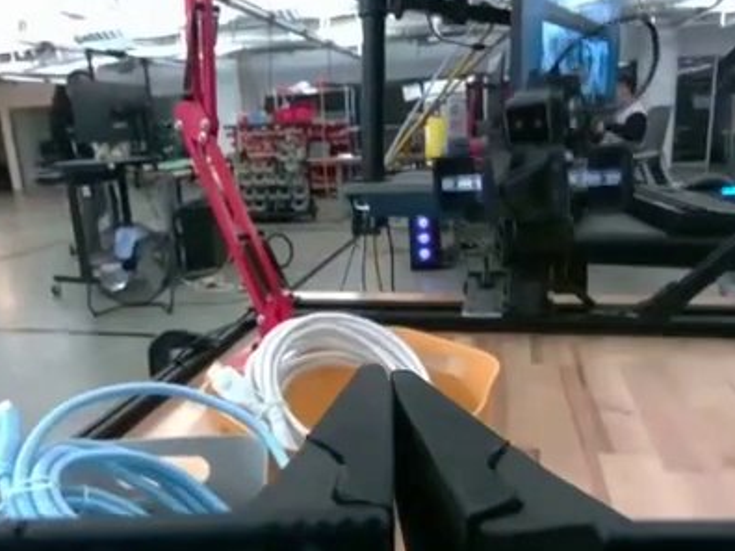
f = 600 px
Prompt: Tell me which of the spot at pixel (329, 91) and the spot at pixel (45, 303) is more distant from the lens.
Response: The spot at pixel (329, 91), it's more distant.

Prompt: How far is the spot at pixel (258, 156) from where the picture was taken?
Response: It's roughly 14.1 feet from the lens.

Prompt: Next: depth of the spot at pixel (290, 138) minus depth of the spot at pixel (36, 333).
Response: The spot at pixel (290, 138) sits 4.6 feet further back.

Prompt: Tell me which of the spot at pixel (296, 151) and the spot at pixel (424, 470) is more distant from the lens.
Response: I think the spot at pixel (296, 151).

